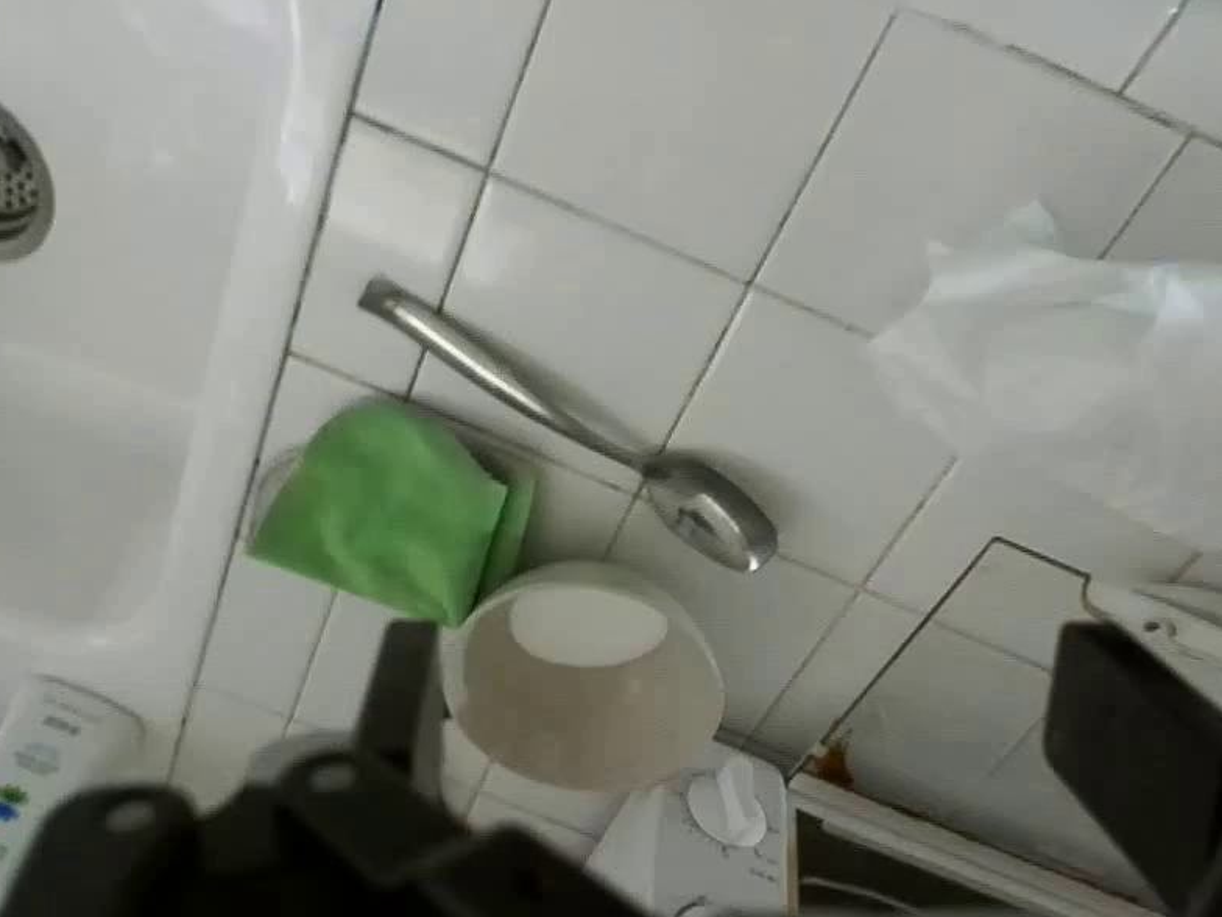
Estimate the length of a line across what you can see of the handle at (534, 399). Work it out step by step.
Physical size: about 13.9 cm
Endpoints: (367, 287), (640, 470)
Apparent size = sqrt((640 - 367)^2 + (470 - 287)^2) = 329 px
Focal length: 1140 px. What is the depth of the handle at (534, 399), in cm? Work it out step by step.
Depth = focal length * physical size / apparent size = 1140 * 13.9 / 329 = 48.2 cm
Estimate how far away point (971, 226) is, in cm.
42.5
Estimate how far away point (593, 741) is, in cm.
55.4
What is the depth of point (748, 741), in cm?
59.1
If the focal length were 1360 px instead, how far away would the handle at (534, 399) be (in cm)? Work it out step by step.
Depth = focal length * physical size / apparent size = 1360 * 13.9 / 329 = 57.5 cm
